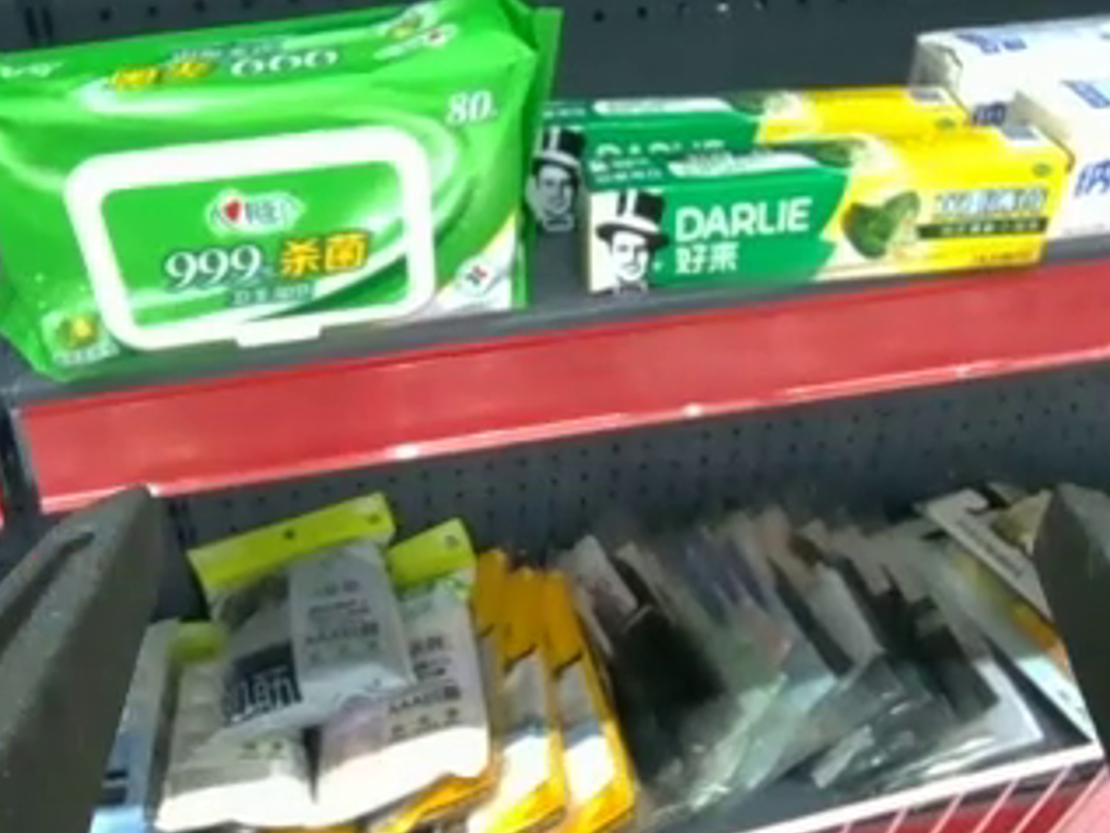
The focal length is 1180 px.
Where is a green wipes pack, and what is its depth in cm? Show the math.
Position in the image: (246, 183)
Edge pixels: (214, 29), (258, 341)
Apparent size = sqrt((258 - 214)^2 + (341 - 29)^2) = 315 px
Actual size: about 10.6 cm
Depth = focal length * actual size / apparent size = 1180 * 10.6 / 315 = 39.7 cm
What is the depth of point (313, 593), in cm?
81.1
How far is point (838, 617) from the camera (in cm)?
84.6
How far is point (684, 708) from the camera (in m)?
0.794
